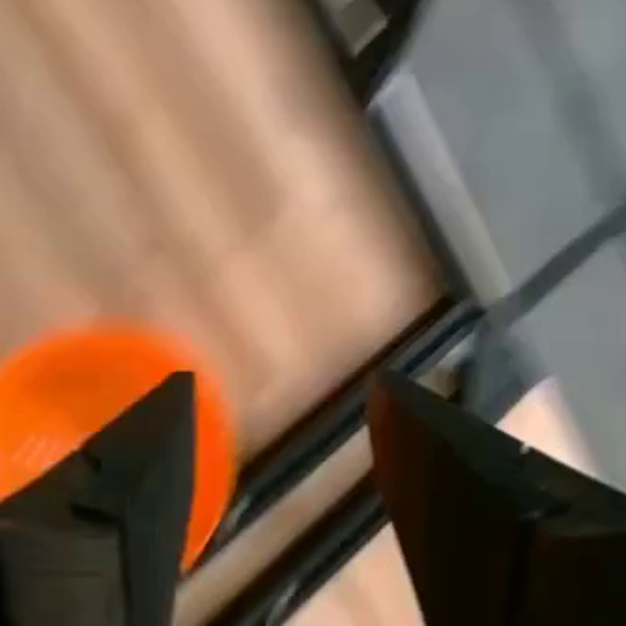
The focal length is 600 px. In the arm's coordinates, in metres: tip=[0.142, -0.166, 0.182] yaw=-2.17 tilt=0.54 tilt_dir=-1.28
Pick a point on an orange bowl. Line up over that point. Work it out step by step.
Orange bowl: at (73, 380)
Spot straight below the gripper: (116, 348)
Error right in the image ≈ -0.020 m
Error up in the image ≈ -0.015 m
Image right, in the arm's axes = (cos(yaw), sin(yaw)) = (cos(-2.17), sin(-2.17)) = (-0.564, -0.826)
Image up, in the arm's axes = (-sin(yaw), cos(yaw)) = (0.826, -0.564)
Move = error right · image right + error up · image up = -0.020 · (-0.564, -0.826) + (-0.015) · (0.826, -0.564) = (-0.001, 0.025) m
Target = tip + move = (0.142, -0.166) + (-0.001, 0.025) = (0.141, -0.141) m
Distance to move = √((-0.001)² + 0.025²) = 0.025 m
Lined up before moving (within 0.02 m)? 0.025 ≥ 0.02, so no
